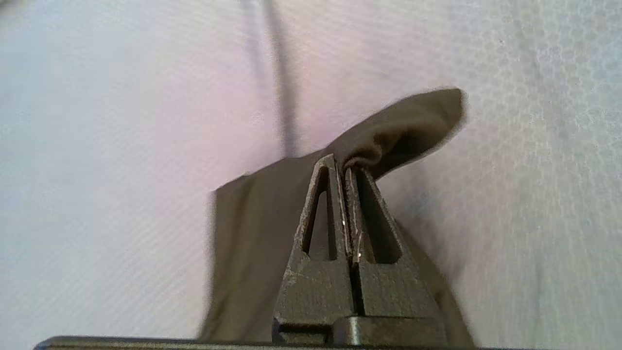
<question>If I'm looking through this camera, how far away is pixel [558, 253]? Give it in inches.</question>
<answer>About 6.8 inches.</answer>
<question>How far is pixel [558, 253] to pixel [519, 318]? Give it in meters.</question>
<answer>Estimated: 0.043 meters.</answer>
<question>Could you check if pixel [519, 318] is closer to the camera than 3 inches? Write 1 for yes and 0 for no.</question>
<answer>0</answer>
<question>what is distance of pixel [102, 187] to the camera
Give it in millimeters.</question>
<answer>I'd say 307 millimeters.</answer>
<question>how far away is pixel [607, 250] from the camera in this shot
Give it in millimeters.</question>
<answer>Roughly 167 millimeters.</answer>
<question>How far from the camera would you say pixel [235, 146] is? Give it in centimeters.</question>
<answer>I'd say 26.8 centimeters.</answer>
